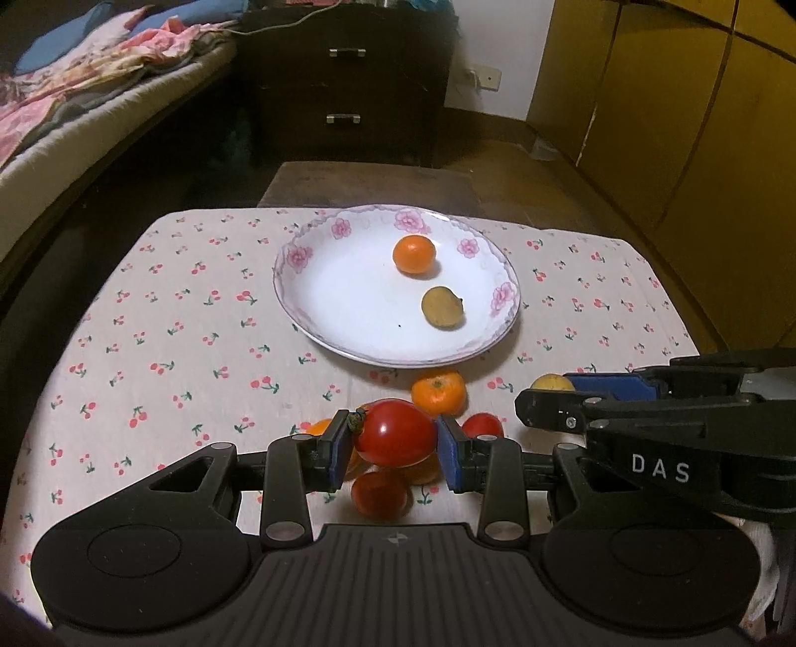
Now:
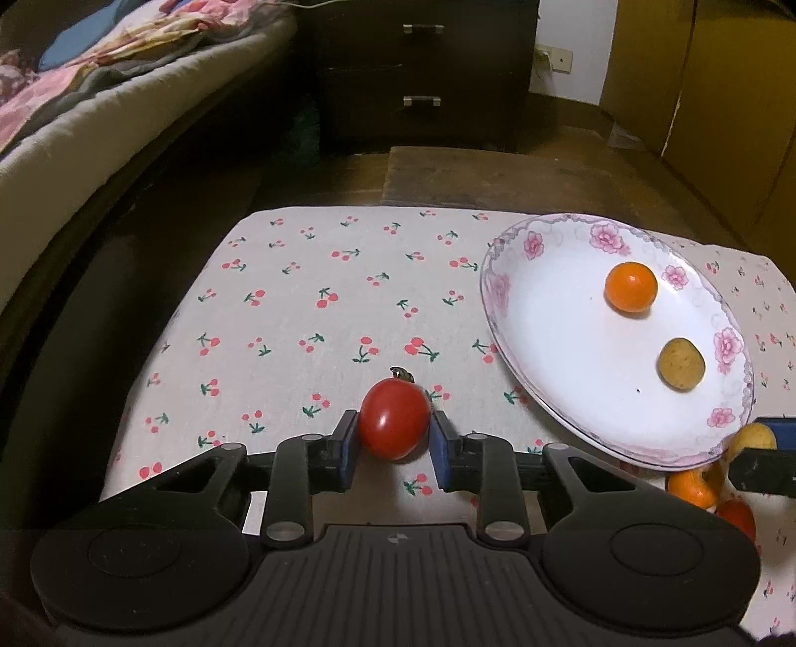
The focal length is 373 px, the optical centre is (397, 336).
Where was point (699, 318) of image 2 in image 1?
[485, 278]
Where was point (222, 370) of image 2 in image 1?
[127, 310]
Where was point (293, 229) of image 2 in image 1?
[189, 225]
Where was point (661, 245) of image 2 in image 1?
[458, 224]
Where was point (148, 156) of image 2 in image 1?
[97, 170]
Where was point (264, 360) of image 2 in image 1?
[152, 304]
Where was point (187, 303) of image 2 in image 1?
[114, 273]
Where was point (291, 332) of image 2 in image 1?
[171, 288]
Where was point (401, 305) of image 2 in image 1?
[242, 271]
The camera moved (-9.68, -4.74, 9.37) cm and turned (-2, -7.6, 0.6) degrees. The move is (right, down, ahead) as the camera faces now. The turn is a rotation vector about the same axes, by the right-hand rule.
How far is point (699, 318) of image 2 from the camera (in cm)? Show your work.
Match in image 1: (485, 278)
Lens distortion: too large to triangulate
Depth ≈ 19.5 cm
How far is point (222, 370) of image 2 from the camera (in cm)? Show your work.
Match in image 1: (127, 310)
Lens distortion: too large to triangulate
Depth ≈ 18.8 cm
